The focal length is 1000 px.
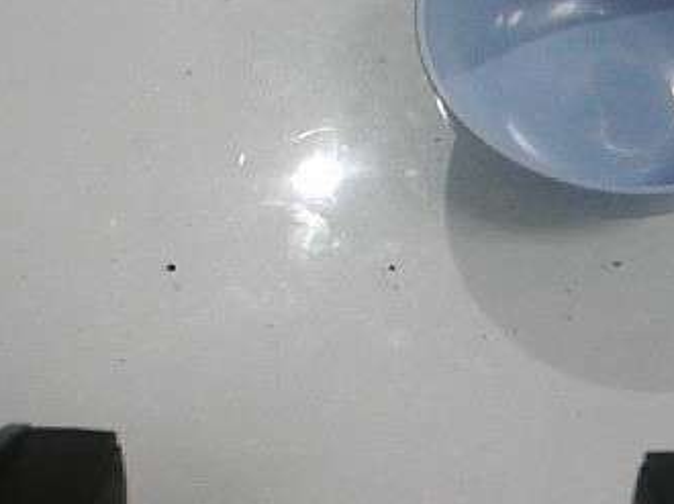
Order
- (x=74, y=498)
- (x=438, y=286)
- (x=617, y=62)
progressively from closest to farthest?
(x=74, y=498) → (x=438, y=286) → (x=617, y=62)

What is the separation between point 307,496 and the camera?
320 mm

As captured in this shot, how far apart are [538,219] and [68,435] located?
0.27m

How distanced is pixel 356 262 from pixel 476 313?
46 mm

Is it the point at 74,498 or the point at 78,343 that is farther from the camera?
the point at 78,343

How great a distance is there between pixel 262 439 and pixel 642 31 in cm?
20.6

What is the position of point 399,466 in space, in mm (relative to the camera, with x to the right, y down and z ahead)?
(20, 69, 321)

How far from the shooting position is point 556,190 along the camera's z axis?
1.002 feet

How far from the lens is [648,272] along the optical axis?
1.120ft

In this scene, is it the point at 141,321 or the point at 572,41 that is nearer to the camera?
the point at 141,321

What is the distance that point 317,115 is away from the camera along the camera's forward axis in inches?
15.02

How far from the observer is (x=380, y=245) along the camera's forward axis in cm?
35.6

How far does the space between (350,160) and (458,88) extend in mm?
48

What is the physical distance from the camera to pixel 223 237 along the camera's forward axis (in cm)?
36.2

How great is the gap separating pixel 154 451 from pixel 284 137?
0.12 meters

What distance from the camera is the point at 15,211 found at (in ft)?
1.23

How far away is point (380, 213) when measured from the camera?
1.185ft

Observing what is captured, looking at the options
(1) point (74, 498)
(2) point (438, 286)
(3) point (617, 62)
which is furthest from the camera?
(3) point (617, 62)

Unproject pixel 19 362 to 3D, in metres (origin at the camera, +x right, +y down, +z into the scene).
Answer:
(-0.108, 0.038, 0.349)

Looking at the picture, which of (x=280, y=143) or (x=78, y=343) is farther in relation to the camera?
(x=280, y=143)

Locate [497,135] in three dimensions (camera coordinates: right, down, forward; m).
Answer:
(0.059, -0.043, 0.369)

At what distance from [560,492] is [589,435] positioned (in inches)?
0.83

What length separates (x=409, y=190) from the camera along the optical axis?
364mm
